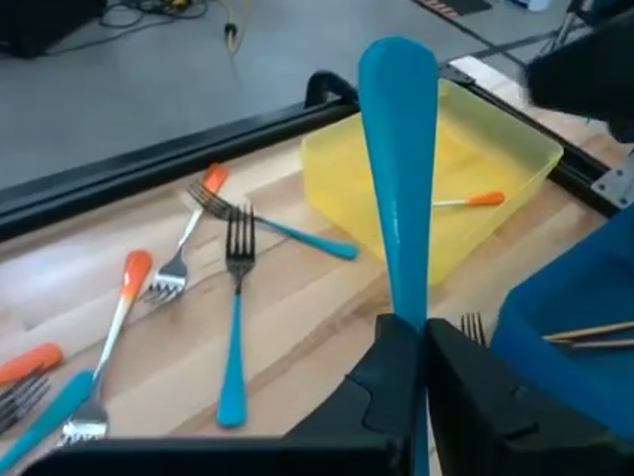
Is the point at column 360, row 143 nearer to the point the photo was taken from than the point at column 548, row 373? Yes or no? no
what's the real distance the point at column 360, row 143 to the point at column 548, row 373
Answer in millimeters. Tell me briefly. About 324 mm, straight-line.
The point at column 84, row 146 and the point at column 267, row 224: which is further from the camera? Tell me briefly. The point at column 84, row 146, I'd say.
